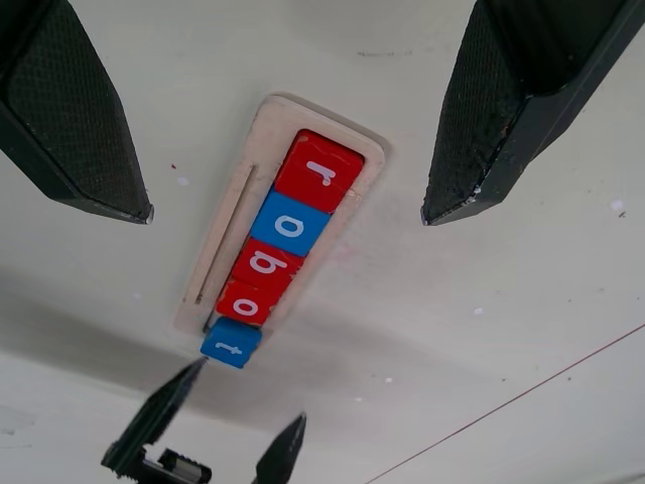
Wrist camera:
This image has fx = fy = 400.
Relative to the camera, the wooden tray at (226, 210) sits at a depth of 19.9 cm.
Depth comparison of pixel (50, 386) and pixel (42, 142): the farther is pixel (50, 386).
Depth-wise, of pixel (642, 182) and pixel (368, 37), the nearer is pixel (368, 37).
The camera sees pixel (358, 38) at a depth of 14.7 cm.
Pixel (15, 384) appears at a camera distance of 32.3 cm.
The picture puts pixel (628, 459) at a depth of 34.1 cm.
